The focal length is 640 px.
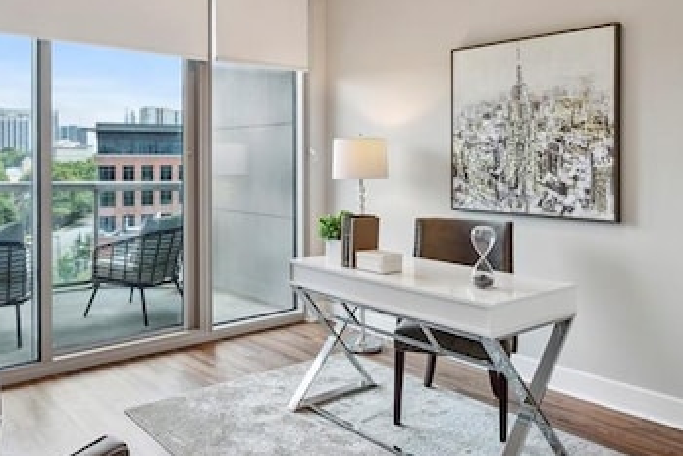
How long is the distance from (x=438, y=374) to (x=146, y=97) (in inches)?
94.7

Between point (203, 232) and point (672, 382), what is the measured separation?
2.73 meters

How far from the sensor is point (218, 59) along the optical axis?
406 centimetres

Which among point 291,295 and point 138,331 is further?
point 291,295

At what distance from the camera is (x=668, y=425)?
10.2ft

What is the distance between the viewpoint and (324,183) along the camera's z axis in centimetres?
480

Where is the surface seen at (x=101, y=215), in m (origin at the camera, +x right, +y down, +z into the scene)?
(-1.45, -0.08, 3.77)

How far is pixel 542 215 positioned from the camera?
3.46 metres

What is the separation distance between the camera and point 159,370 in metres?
3.72

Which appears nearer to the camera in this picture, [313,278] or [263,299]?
[313,278]

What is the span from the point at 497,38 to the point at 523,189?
34.8 inches

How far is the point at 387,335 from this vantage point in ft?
9.72

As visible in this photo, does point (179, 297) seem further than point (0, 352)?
Yes

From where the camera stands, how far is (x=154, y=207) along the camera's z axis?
3978 mm

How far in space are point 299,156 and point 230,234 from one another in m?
0.79

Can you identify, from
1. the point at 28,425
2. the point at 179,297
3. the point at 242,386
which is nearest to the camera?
the point at 28,425

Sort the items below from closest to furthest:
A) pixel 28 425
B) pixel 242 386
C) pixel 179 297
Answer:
pixel 28 425, pixel 242 386, pixel 179 297

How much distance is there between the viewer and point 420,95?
4075 millimetres

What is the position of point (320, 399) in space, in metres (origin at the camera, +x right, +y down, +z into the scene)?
(-0.11, 0.83, 3.25)

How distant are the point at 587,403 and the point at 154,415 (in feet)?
6.98

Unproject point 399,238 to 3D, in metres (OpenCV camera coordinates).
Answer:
(0.38, 0.06, 4.31)

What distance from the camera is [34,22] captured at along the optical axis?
10.6ft

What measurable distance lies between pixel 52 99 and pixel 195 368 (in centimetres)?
174
